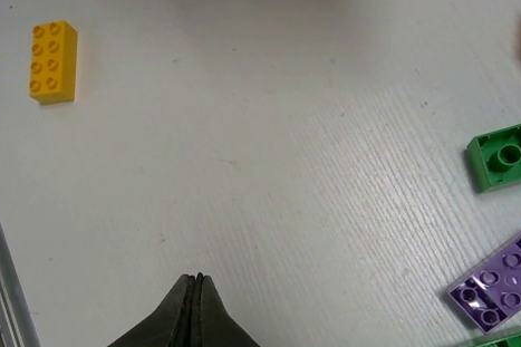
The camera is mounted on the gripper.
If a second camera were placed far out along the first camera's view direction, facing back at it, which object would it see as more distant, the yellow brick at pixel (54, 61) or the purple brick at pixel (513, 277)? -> The purple brick
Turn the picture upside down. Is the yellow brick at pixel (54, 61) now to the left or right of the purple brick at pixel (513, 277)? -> Right
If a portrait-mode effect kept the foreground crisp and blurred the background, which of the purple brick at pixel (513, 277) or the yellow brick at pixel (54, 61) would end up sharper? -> The purple brick
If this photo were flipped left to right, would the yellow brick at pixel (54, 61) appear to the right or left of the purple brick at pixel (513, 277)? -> Right
